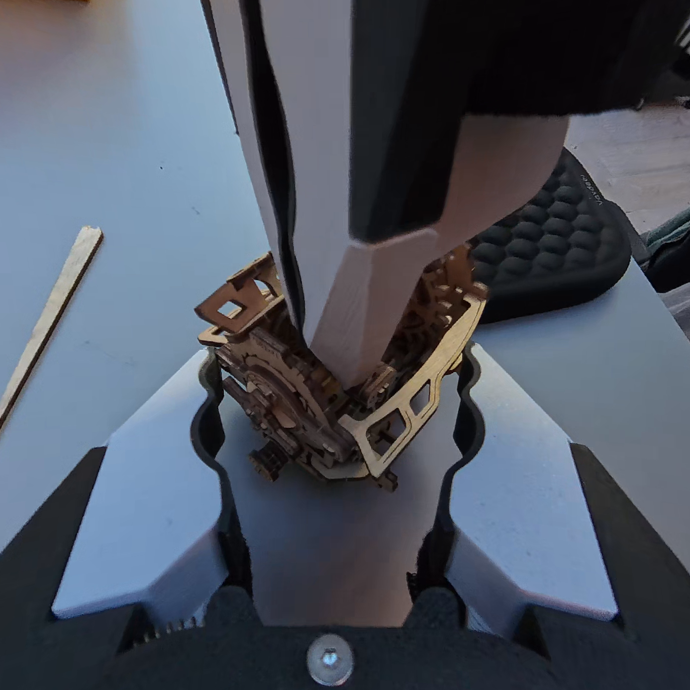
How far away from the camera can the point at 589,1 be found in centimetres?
4.7

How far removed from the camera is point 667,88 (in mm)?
1820

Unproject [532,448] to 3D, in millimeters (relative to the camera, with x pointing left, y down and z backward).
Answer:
(-41, 23, -85)

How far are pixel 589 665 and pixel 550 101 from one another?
2.87 inches

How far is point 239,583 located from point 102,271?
147 millimetres

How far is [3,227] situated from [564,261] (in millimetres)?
275

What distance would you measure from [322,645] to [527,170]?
0.287 feet

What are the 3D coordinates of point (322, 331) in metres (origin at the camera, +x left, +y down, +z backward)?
(0.005, -0.002, -0.087)

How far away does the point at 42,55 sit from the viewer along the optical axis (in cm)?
24.0

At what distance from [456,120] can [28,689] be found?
0.286 ft

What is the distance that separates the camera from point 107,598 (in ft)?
0.188

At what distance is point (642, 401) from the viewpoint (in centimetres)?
21.5

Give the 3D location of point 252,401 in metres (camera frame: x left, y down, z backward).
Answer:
(0.028, 0.018, -0.121)

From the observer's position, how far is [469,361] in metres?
0.119

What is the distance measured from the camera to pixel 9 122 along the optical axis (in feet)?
0.701

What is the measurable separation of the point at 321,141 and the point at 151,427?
72 millimetres

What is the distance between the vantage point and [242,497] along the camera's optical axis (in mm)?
152

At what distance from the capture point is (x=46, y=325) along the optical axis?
16.6 centimetres
